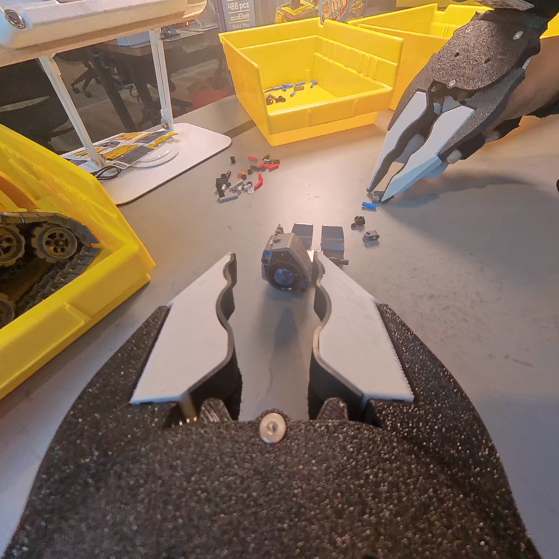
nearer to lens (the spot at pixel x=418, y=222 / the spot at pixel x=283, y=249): the spot at pixel x=283, y=249
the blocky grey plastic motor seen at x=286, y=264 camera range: 18cm
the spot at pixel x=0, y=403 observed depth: 17cm
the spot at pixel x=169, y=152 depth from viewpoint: 38cm
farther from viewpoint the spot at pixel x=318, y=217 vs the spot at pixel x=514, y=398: the spot at pixel x=318, y=217
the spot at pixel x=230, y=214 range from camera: 29cm
